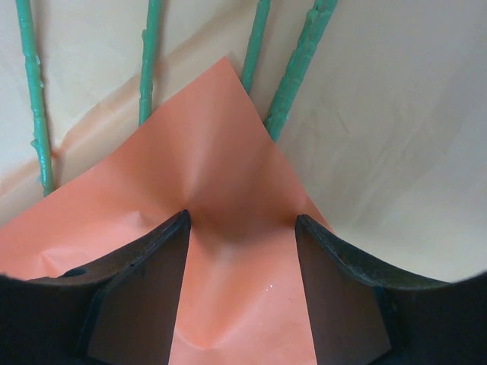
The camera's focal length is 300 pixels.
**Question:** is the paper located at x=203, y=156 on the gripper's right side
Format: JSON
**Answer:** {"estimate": false}

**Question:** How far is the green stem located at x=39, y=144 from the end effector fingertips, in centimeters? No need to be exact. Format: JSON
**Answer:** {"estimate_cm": 10}

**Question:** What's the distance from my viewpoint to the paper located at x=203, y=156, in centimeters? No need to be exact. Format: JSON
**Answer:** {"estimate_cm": 14}

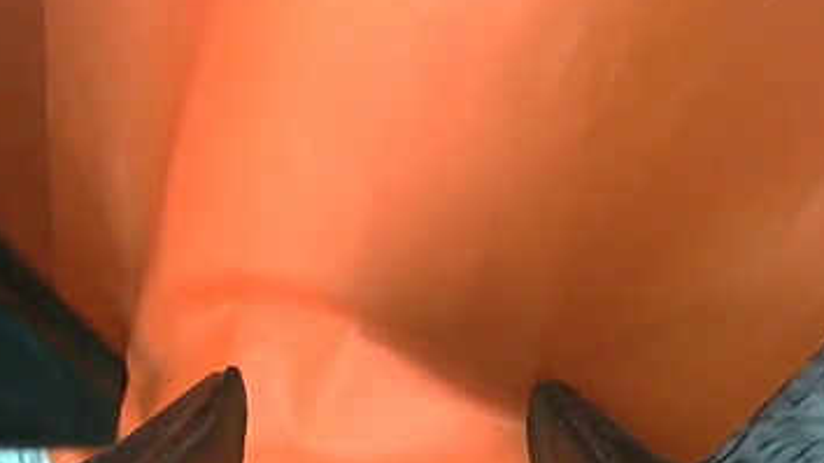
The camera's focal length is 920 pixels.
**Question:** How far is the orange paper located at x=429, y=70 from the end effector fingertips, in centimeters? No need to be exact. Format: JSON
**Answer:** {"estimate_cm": 5}

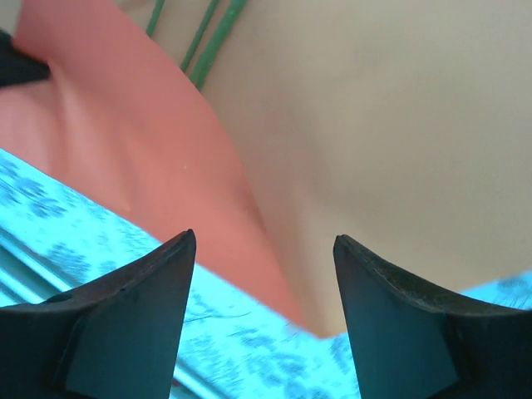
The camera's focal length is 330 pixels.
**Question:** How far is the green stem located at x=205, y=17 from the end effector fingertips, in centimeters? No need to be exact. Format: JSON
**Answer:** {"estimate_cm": 18}

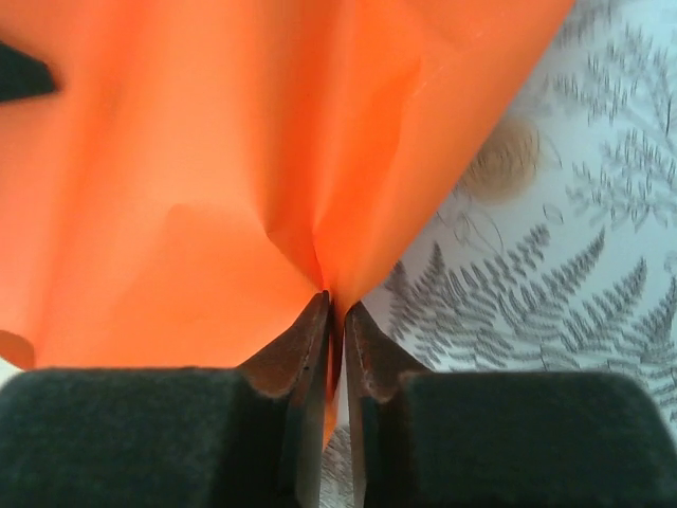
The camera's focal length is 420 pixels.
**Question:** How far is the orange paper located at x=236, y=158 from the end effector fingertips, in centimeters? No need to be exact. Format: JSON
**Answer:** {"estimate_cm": 8}

